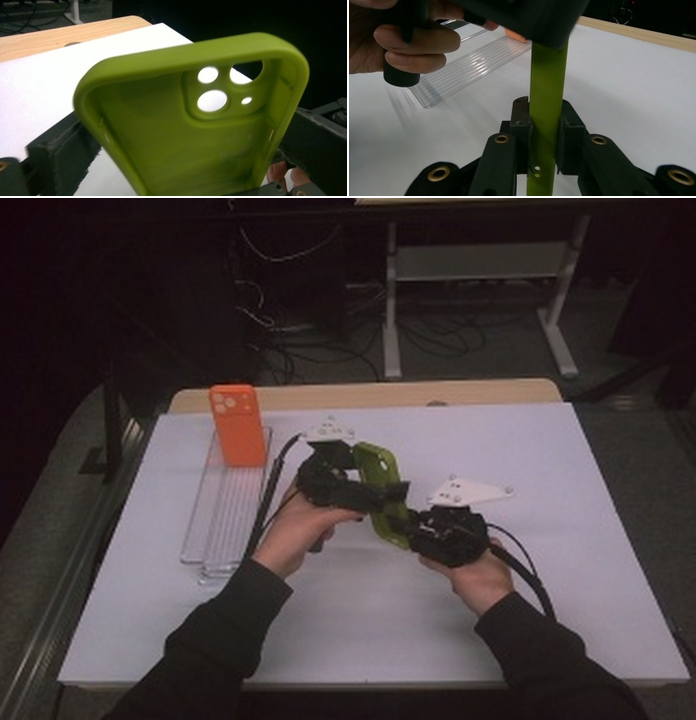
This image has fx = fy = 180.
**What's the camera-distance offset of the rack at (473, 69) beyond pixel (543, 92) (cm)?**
25.5cm.

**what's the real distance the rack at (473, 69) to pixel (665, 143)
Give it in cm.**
30.0cm.

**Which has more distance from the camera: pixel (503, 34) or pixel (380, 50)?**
Pixel (503, 34).

